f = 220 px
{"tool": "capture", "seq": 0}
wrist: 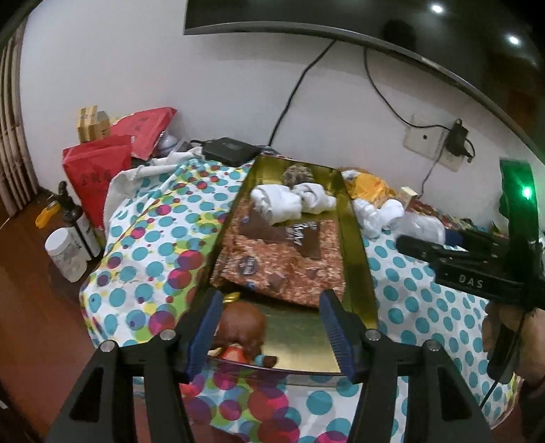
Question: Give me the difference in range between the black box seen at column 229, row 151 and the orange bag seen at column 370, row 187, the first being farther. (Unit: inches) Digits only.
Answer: 3.1

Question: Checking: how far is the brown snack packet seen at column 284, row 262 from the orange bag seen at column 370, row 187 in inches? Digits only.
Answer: 10.8

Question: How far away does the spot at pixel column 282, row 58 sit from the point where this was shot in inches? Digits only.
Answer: 15.0

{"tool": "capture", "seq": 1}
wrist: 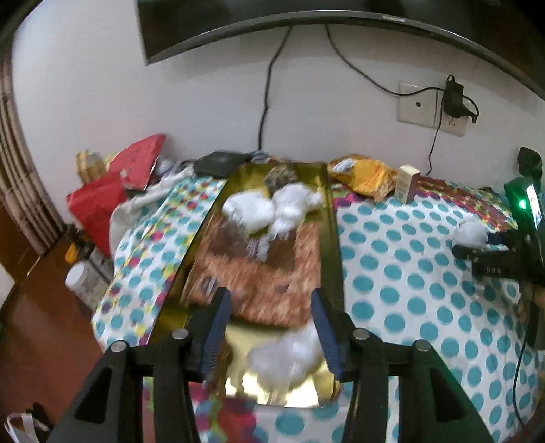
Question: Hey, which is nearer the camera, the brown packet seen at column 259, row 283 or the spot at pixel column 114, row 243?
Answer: brown packet seen at column 259, row 283

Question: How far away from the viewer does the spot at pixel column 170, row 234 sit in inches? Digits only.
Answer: 13.0

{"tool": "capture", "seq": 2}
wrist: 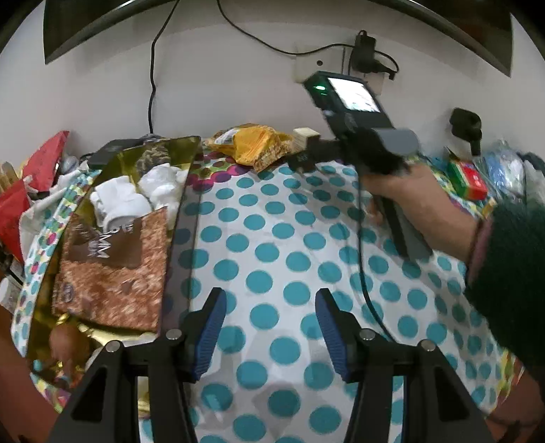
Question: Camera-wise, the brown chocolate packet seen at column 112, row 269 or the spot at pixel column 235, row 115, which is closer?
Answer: brown chocolate packet seen at column 112, row 269

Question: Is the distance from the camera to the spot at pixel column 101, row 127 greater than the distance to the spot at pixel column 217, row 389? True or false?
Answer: True.

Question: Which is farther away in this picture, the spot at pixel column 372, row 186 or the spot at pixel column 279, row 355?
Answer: spot at pixel column 372, row 186

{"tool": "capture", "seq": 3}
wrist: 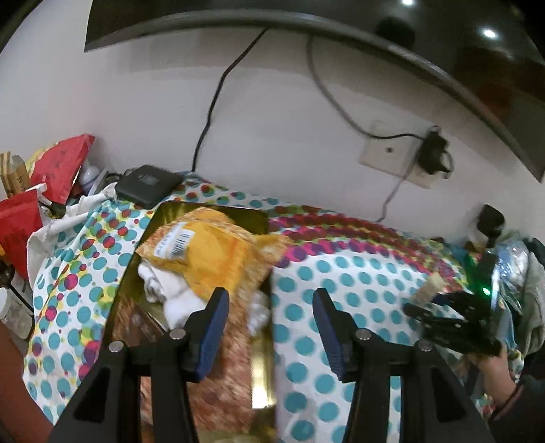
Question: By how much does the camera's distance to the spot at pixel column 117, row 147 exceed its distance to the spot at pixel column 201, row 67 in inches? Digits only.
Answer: 4.1

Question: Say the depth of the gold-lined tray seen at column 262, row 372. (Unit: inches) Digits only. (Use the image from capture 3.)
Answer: 6.4

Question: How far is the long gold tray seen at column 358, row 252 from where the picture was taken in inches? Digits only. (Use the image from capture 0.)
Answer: 9.2

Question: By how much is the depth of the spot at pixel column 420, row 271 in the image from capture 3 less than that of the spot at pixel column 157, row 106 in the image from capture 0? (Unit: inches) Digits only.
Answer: 7.0

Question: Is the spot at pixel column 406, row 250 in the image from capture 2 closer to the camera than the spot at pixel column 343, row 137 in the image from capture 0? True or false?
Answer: True.

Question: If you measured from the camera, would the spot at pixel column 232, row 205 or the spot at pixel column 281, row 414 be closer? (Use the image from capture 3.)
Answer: spot at pixel column 281, row 414

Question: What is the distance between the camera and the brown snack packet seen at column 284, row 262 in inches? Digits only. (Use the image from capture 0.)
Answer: 8.1

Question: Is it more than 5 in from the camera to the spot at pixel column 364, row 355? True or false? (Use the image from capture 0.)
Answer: False.

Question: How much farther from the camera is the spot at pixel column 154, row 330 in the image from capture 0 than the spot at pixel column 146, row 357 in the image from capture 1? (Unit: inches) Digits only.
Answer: 4.4

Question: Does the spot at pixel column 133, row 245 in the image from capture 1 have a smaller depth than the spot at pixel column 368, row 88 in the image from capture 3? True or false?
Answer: False.

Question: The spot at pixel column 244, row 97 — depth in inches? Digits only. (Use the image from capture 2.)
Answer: 14.5

